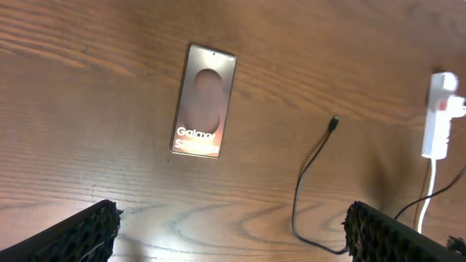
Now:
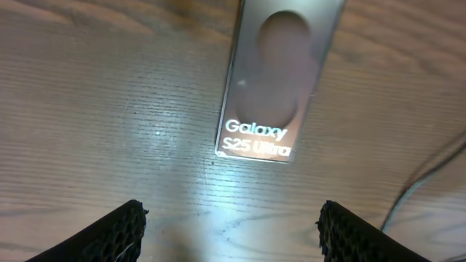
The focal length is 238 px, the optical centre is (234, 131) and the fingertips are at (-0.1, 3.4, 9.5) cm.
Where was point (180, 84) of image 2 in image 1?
[151, 107]
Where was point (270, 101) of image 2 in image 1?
[203, 116]
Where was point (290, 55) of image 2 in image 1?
[212, 91]
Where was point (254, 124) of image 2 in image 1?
[194, 130]
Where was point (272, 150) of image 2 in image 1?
[207, 148]
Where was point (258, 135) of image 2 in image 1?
[198, 137]
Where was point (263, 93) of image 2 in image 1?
[199, 112]
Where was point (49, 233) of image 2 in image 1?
[25, 226]
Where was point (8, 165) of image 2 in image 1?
[10, 162]
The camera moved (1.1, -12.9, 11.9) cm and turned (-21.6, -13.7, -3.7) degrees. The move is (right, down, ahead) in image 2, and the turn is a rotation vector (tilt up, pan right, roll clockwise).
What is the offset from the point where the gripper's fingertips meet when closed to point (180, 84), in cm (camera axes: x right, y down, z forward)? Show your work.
Same point in image 1: (151, 107)
Lens distortion: small
With the camera's turn undone = (151, 107) rotated by (21.6, 13.7, 3.7) degrees = (210, 8)
Disparity in y = 8 − 84 = -76 px
Pixels from centre = 8 − 131 = -123 px
Depth = (focal length × move down − pixels from centre × move ahead) / disparity = (238 × (-12.9) − (-123) × 11.9) / (-76) = (-3070.2 − (-1463.7)) / (-76) = -1606.5 / (-76) = 21.1 cm
Right of the camera = (x − centre x) × depth / focal length = (180 − 234) × 21.1 / 238 = -4.8 cm
Down from the camera = (y − centre y) × depth / focal length = (84 − 131) × 21.1 / 238 = -4.2 cm
From the fingertips = (right, down, depth) − fingertips = (-4.8, -4.2, 21.1) − (-0.1, 3.4, 9.5) = (-4.7, -7.6, 11.6) cm
Between the fingers? no
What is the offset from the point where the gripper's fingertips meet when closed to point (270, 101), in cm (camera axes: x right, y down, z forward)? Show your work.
Same point in image 1: (203, 116)
Lens distortion: small
With the camera's turn undone = (203, 116) rotated by (21.6, 13.7, 3.7) degrees = (265, 18)
Disparity in y = 18 − 101 = -83 px
Pixels from centre = 18 − 131 = -113 px
Depth = (focal length × move down − pixels from centre × move ahead) / disparity = (238 × (-12.9) − (-113) × 11.9) / (-83) = (-3070.2 − (-1344.7)) / (-83) = -1725.5 / (-83) = 20.8 cm
Right of the camera = (x − centre x) × depth / focal length = (270 − 234) × 20.8 / 238 = 3.1 cm
Down from the camera = (y − centre y) × depth / focal length = (101 − 131) × 20.8 / 238 = -2.6 cm
From the fingertips = (right, down, depth) − fingertips = (3.1, -2.6, 20.8) − (-0.1, 3.4, 9.5) = (3.2, -6.0, 11.3) cm
Between the fingers? no
